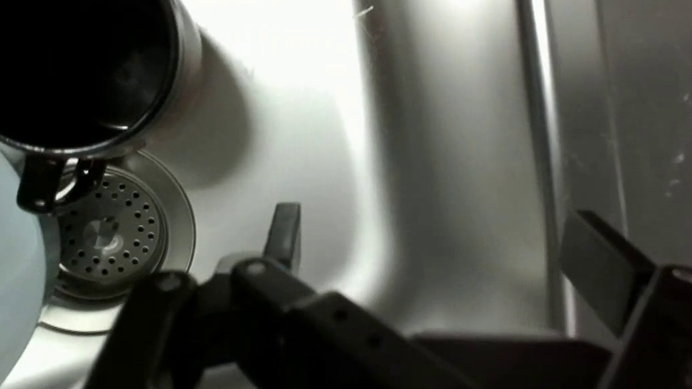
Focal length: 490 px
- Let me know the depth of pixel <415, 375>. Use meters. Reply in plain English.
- Measured from the camera, pixel <415, 375> is 0.076 m away.
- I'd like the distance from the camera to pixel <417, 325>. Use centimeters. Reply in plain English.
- The camera sees pixel <417, 325> at a depth of 34.0 cm.
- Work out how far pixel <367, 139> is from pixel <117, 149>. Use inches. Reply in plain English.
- In the real scene, pixel <367, 139> and pixel <117, 149> are separated by 6.2 in, point to point.
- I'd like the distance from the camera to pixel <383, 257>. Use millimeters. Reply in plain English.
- The distance from the camera to pixel <383, 257> is 334 mm.
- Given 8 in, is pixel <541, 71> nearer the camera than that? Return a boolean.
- false
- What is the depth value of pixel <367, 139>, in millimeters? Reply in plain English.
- The range from the camera to pixel <367, 139> is 321 mm.
